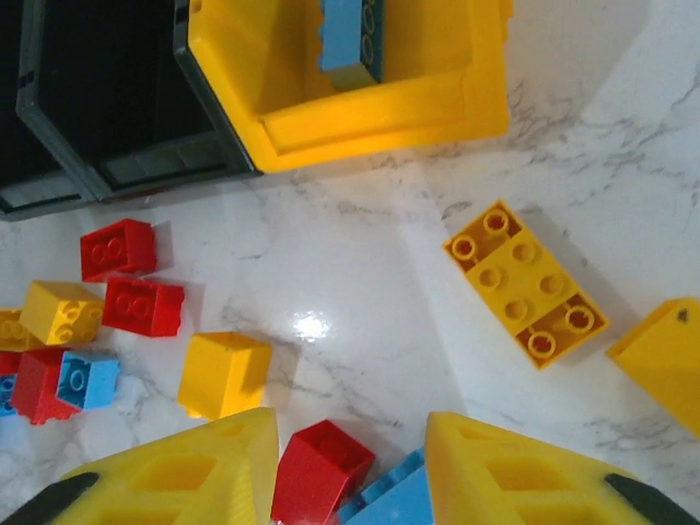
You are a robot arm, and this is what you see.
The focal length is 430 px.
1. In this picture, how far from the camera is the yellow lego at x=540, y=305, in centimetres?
16 centimetres
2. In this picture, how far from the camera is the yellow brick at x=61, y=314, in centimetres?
28 centimetres
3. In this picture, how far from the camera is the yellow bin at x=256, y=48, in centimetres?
21 centimetres
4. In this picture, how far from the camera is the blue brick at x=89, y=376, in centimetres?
28 centimetres
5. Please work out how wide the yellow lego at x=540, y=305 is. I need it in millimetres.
31 millimetres
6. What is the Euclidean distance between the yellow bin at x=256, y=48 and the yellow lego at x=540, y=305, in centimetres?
17 centimetres
